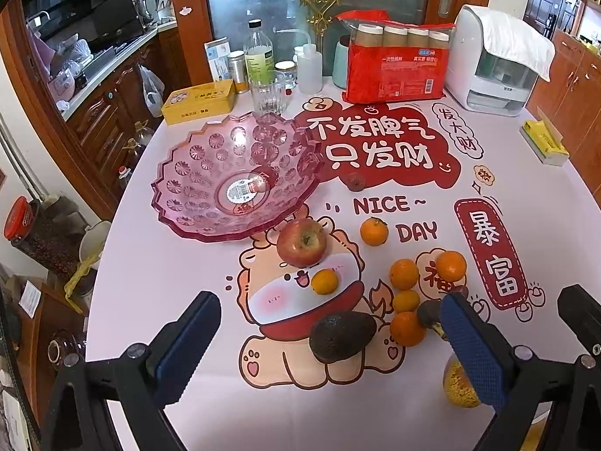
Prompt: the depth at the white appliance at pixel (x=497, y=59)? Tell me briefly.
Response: Looking through the camera, the white appliance at pixel (x=497, y=59) is about 0.483 m away.

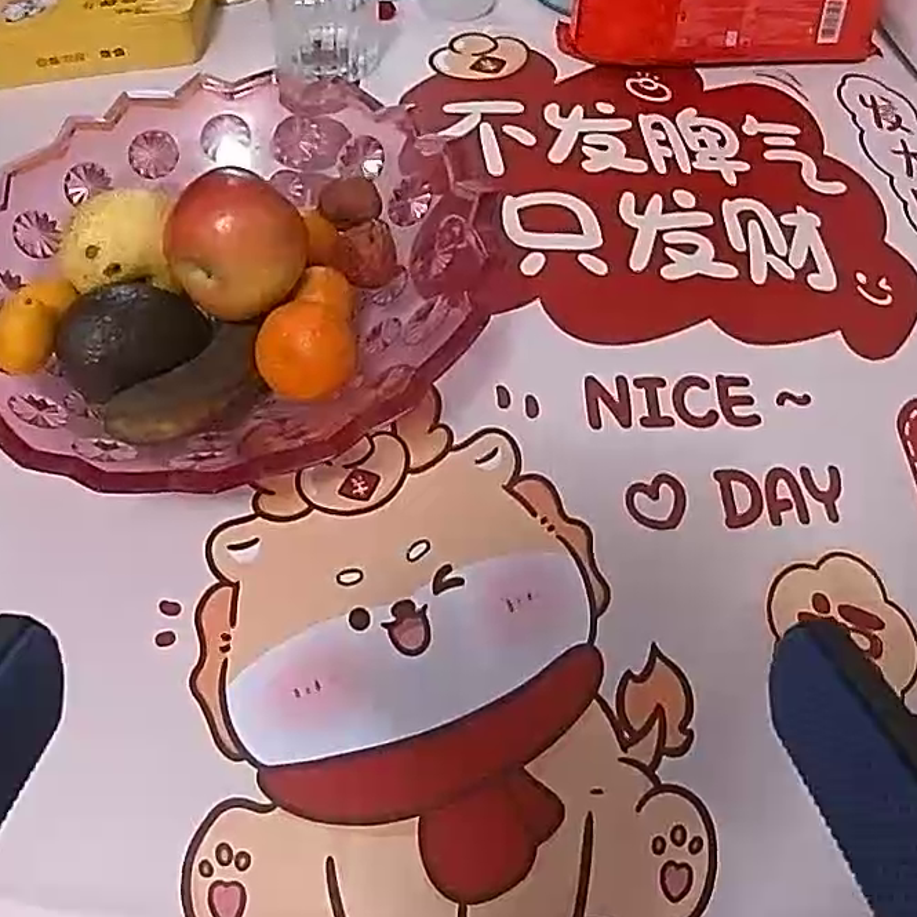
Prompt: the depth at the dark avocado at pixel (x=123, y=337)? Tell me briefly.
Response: Looking through the camera, the dark avocado at pixel (x=123, y=337) is about 0.365 m away.

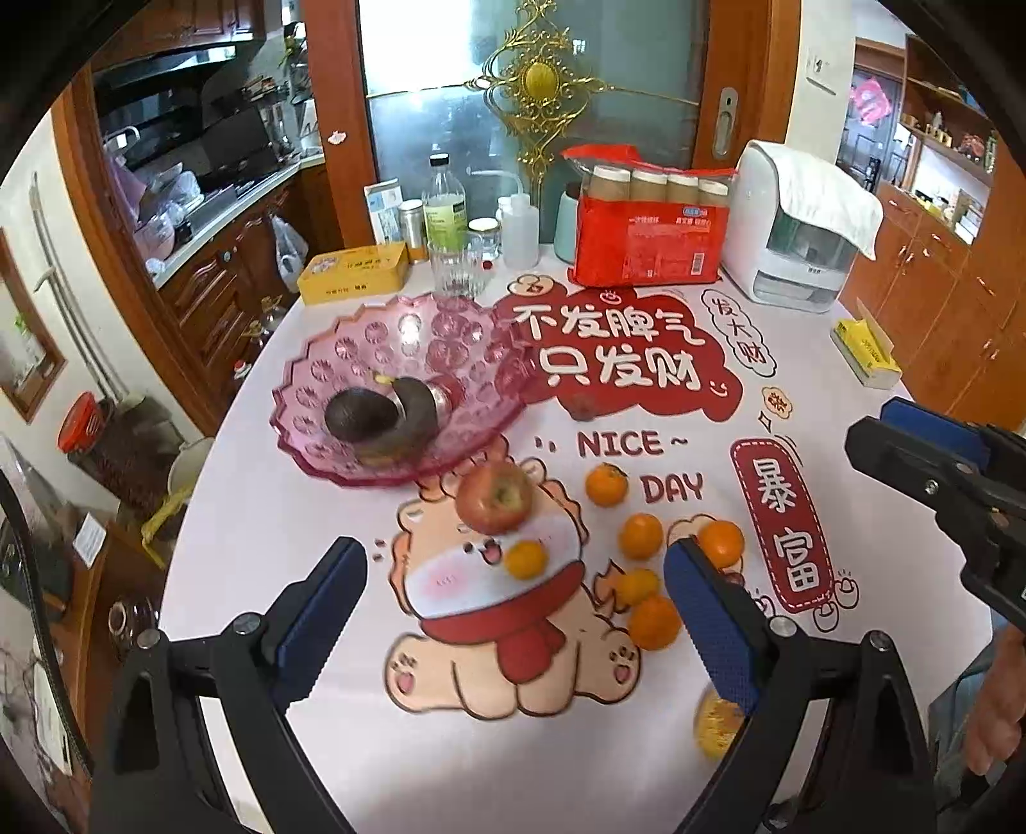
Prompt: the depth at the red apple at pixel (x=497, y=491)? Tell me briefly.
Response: Looking through the camera, the red apple at pixel (x=497, y=491) is about 0.315 m away.

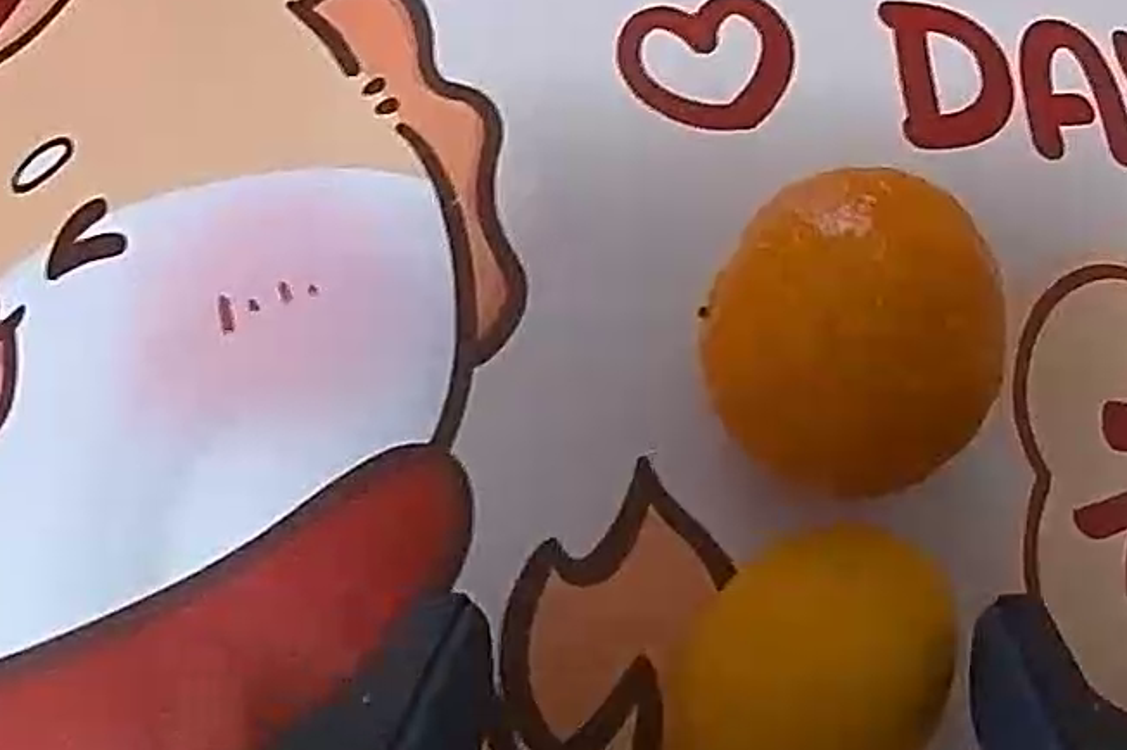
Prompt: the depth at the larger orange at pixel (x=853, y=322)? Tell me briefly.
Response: Looking through the camera, the larger orange at pixel (x=853, y=322) is about 0.121 m away.

